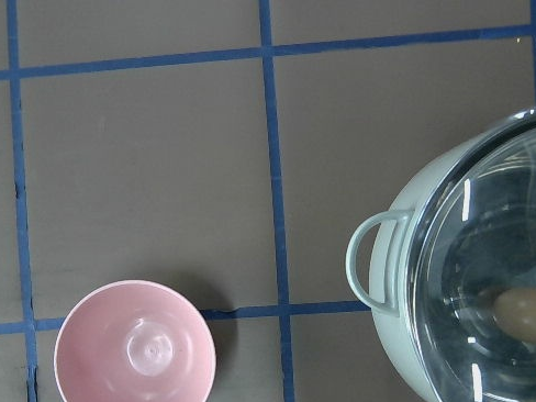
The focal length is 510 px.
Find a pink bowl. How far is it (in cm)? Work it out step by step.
Location: (133, 350)
Edge pixels: (55, 353), (214, 368)
Span in pixels = √((214 − 55)² + (368 − 353)²) = 160 px
Physical span ≈ 13.3 cm
Distance from the camera = focal length × physical span / span in pixels = 510 × 13.3 / 160 = 42.4 cm
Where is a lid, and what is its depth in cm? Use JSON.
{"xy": [509, 236], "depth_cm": 40.0}
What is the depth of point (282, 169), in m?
0.467
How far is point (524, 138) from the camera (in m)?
0.333
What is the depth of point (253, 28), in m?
0.469
